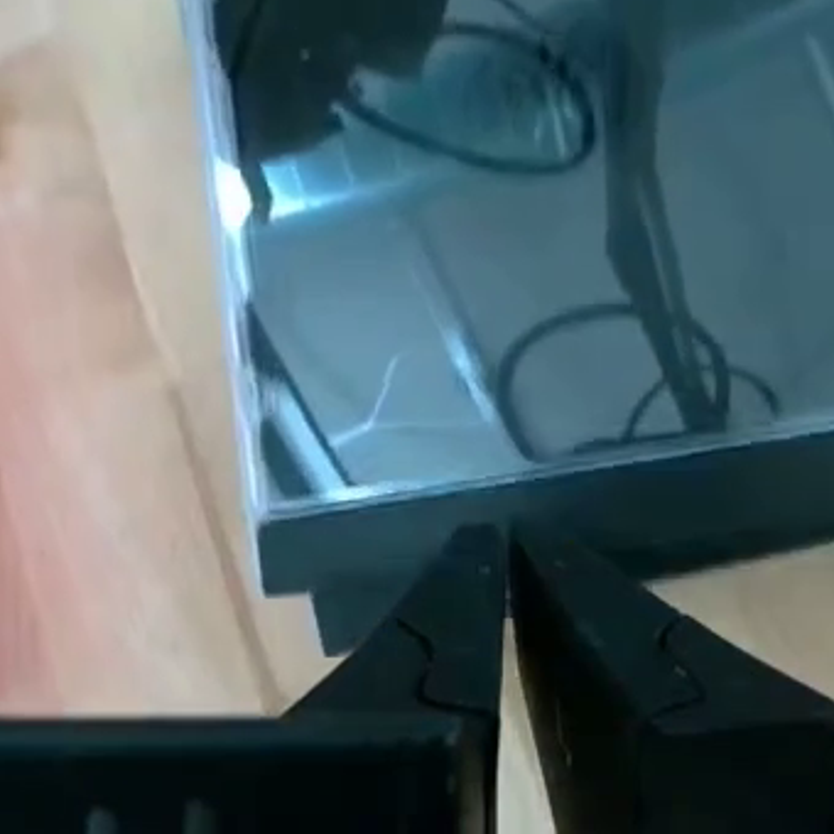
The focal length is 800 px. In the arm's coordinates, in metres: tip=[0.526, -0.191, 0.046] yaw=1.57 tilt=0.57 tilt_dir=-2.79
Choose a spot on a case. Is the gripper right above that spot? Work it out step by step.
Case: at (631, 268)
Where the gripper would land: (525, 540)
Error right in the picture ≈ 0.021 m
Error up in the picture ≈ 0.043 m
Picture right, in the arm's axes = (cos(yaw), sin(yaw)) = (cos(1.57), sin(1.57)) = (0.001, 1.000)
Picture up, in the arm's axes = (-sin(yaw), cos(yaw)) = (-1.000, 0.001)
Move = error right × picture right + error up × picture up = 0.021 × (0.001, 1.000) + 0.043 × (-1.000, 0.001) = (-0.043, 0.021) m
New position = tip + move = (0.526, -0.191) + (-0.043, 0.021) = (0.483, -0.170) m
Length of the move = √((-0.043)² + 0.021²) = 0.048 m
Lined up (within 0.02 m)? 0.048 ≥ 0.02, so no
